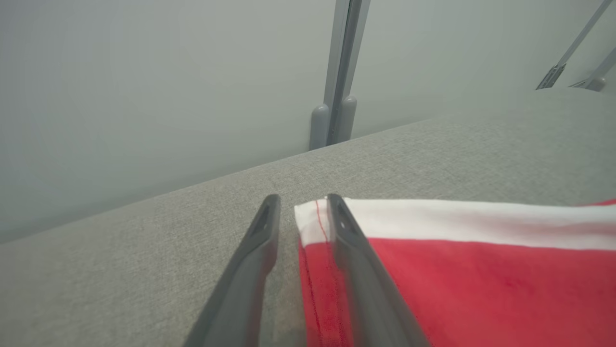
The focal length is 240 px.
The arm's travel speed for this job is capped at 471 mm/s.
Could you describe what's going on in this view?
A gripper's two grey fingers reach in from the bottom of the view towards a piece of red and white fabric. The fabric lies on a grey, speckled surface. Behind it is a pale, plain backdrop with grey metal posts.
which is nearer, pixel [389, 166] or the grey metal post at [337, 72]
pixel [389, 166]
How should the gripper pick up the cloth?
Pinch a fold or edge of the fabric gently and lift it slowly so it doesn't slip or snag.
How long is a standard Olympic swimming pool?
50 metres
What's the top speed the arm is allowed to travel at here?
The arm is capped at 471 mm/s.
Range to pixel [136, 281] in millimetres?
about 108mm
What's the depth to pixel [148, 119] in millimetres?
about 340mm
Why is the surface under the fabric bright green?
It isn't green; the surface is a speckled grey.
